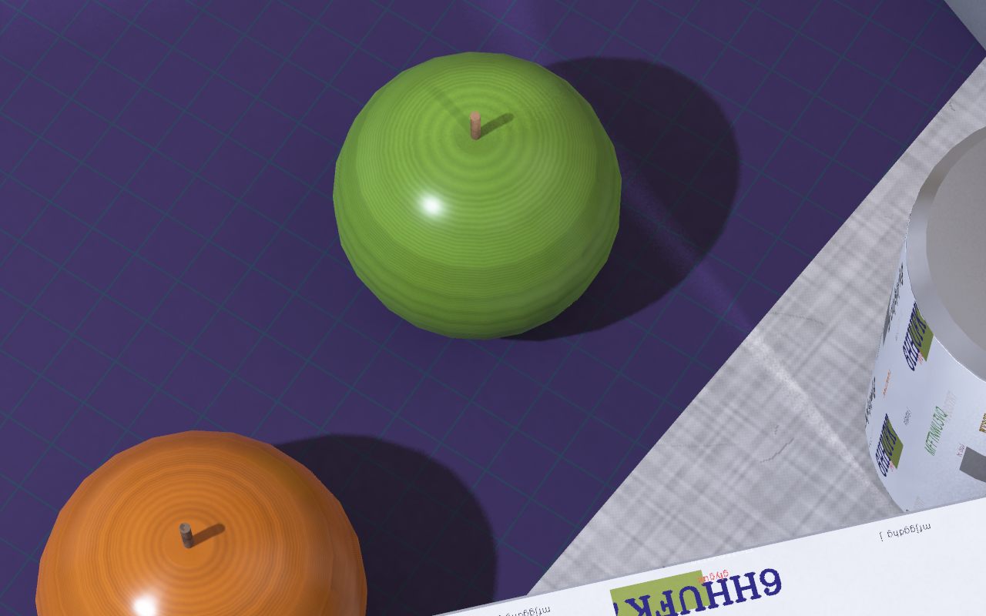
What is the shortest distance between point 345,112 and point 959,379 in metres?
0.211

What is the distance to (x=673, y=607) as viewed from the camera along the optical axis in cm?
65.2

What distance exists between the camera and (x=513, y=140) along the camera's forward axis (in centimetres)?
82.8

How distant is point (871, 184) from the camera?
895 mm

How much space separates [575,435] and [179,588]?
0.133 metres

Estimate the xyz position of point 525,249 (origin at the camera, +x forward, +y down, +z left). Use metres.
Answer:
(0.827, -0.014, -0.008)

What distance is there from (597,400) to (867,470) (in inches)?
2.78

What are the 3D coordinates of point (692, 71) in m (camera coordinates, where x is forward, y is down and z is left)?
(0.909, -0.063, -0.053)

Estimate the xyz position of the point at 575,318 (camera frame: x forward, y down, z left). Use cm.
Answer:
(88.0, 0.3, -2.1)

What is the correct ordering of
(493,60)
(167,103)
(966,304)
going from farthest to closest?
(167,103)
(493,60)
(966,304)

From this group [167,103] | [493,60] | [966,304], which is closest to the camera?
[966,304]

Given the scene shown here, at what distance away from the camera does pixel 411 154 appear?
828mm

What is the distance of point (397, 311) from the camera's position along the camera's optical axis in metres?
0.850

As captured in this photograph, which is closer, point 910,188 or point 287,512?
point 287,512

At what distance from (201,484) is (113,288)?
0.112m

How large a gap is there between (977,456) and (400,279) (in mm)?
148

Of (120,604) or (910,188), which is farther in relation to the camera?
(910,188)

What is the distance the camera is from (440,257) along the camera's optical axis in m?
0.827

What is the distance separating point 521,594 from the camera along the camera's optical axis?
0.850 metres

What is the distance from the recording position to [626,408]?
870mm

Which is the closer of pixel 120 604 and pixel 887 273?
pixel 120 604

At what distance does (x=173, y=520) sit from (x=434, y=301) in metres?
0.094

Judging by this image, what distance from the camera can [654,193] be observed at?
35.22 inches
